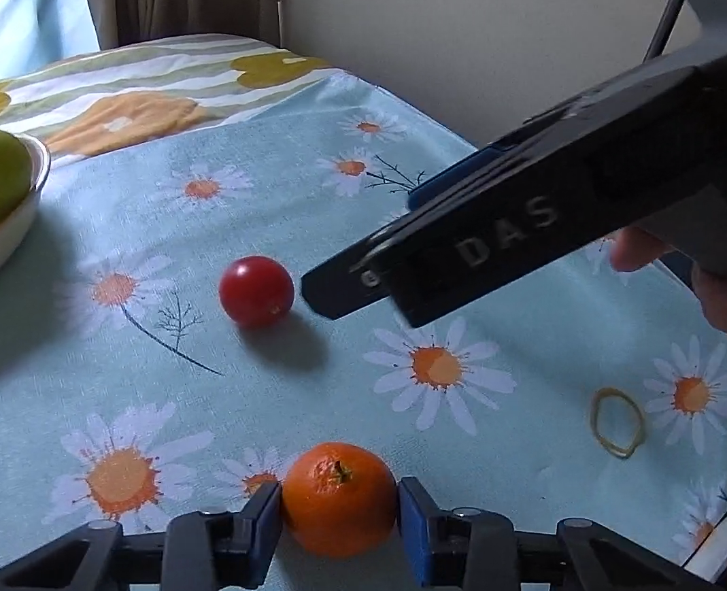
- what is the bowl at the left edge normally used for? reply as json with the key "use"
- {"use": "holding food"}
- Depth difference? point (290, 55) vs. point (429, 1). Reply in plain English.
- Close to 5.9 inches.
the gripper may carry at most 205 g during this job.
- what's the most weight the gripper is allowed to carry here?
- it can carry at most 205 g.
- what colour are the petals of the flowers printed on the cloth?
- the petals are white.
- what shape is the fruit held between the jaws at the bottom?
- round, like a ball
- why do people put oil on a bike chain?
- oil cuts down friction and helps stop the chain from rusting.
